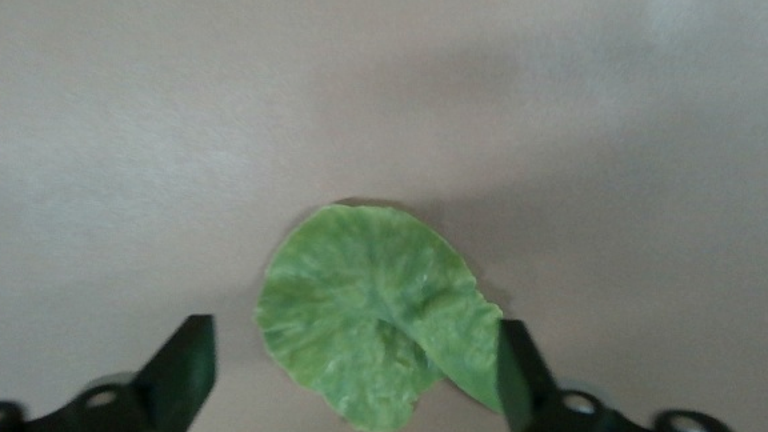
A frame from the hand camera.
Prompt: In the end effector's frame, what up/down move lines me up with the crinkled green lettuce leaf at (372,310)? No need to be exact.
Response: down by 2 cm

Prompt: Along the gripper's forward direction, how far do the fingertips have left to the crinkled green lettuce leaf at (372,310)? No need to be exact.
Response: 8 cm

